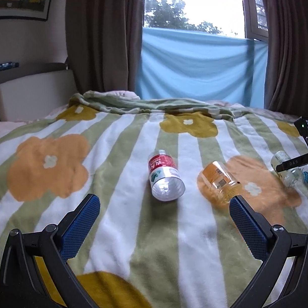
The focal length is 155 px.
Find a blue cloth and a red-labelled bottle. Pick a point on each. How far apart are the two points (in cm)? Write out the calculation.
Blue cloth: pixel (200, 68), depth ~ 102.4 cm
Red-labelled bottle: pixel (164, 173), depth ~ 28.6 cm
Offset in the image plane ~ 75.1 cm
Depth offset = 102.4 - 28.6 = 73.8 cm
Total distance = sqrt(offset in the image plane**2 + depth offset**2) = sqrt(75.1**2 + 73.8**2) = 105.3 cm
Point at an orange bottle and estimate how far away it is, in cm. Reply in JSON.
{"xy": [218, 182], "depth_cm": 29.1}
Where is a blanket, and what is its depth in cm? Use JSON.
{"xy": [115, 148], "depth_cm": 46.5}
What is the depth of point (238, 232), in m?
0.229
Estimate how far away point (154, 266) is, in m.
0.176
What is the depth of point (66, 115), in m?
0.608
